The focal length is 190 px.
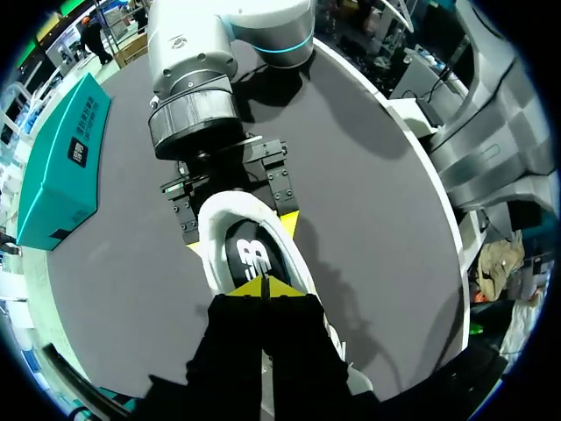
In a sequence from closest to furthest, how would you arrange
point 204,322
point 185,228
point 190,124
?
point 190,124
point 185,228
point 204,322

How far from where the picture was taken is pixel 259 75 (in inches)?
12.09

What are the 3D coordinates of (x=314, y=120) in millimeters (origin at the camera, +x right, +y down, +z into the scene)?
(66, -148, 278)

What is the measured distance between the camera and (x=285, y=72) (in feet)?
1.024

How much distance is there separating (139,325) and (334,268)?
31.0cm

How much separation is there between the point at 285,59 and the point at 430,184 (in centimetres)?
34.2

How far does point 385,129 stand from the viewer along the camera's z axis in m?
0.283

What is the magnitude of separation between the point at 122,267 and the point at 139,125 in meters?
0.273

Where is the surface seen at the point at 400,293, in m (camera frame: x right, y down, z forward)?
(0.190, 0.126, 0.213)

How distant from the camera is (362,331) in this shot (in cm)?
20.0

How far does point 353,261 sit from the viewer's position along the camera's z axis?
0.225 metres

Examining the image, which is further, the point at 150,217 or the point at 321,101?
the point at 321,101

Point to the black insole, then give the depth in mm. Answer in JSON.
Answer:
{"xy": [251, 259], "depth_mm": 185}

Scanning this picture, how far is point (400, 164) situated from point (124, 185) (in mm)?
483

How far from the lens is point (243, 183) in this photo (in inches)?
9.74

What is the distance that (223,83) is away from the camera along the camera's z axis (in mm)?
113

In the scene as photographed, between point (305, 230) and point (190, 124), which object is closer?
point (190, 124)

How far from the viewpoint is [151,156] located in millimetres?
258
